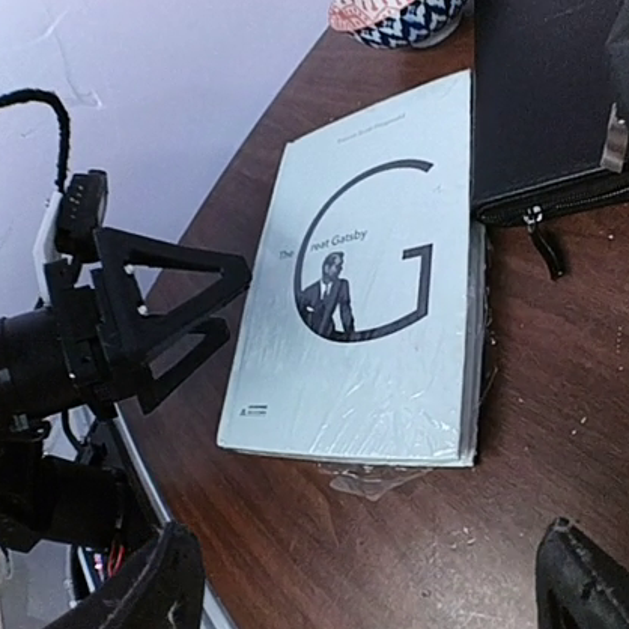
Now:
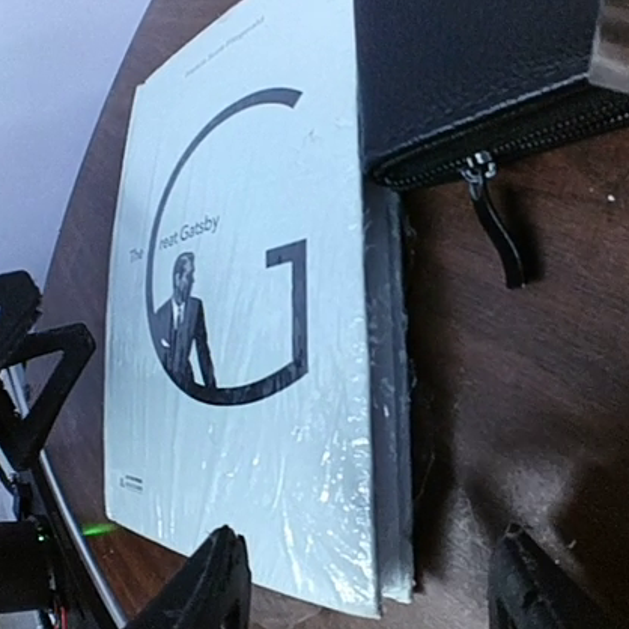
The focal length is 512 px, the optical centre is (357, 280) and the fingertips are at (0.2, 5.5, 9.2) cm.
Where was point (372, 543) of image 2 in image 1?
[459, 413]
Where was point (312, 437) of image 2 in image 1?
[423, 353]
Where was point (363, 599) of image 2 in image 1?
[448, 451]
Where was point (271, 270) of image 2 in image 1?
[406, 261]
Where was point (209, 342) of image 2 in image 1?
[352, 304]
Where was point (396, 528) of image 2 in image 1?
[471, 410]
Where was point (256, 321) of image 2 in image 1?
[391, 290]
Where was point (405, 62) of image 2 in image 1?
[500, 153]
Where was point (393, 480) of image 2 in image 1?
[473, 379]
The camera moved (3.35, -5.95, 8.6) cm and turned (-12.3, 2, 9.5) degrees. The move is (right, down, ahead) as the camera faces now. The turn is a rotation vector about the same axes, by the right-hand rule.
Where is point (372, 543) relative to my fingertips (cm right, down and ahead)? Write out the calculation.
In image 1: (459, 413)
Lens distortion: large, but it has little effect on this depth
Without the rotation = (459, 413) rotated by (12.3, -2, -9.5) degrees = (449, 284)
Shift in y = 284 − 543 = -259 px
Pixels from centre = 284 − 280 = 4 px
Depth = (focal length × move down − pixels from centre × move ahead) / shift = (512 × (-5.95) − 4 × 8.6) / (-259) = (-3046.4 − 34.4) / (-259) = -3080.8 / (-259) = 11.9 cm
Right of the camera ≈ 0.4 cm
Down from the camera ≈ 6.7 cm
Offset = (right, down, depth) − fingertips = (0.4, 6.7, 11.9) − (0.2, 5.5, 9.2) = (0.2, 1.2, 2.7) cm
Between the fingers? no
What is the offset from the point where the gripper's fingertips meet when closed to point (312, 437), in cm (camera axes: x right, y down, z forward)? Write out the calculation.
In image 1: (423, 353)
Lens distortion: small
Without the rotation = (423, 353) rotated by (12.3, -2, -9.5) degrees = (407, 233)
Shift in y = 233 − 437 = -204 px
Pixels from centre = 233 − 280 = -47 px
Depth = (focal length × move down − pixels from centre × move ahead) / shift = (512 × (-5.95) − (-47) × 8.6) / (-204) = (-3046.4 − (-404.2)) / (-204) = -2642.2 / (-204) = 13.0 cm
Right of the camera = (x − centre x) × depth / focal length = (312 − 357) × 13.0 / 512 = -1.1 cm
Down from the camera = (y − centre y) × depth / focal length = (437 − 280) × 13.0 / 512 = 4.0 cm
Offset = (right, down, depth) − fingertips = (-1.1, 4.0, 13.0) − (0.2, 5.5, 9.2) = (-1.3, -1.5, 3.8) cm
Between the fingers? no
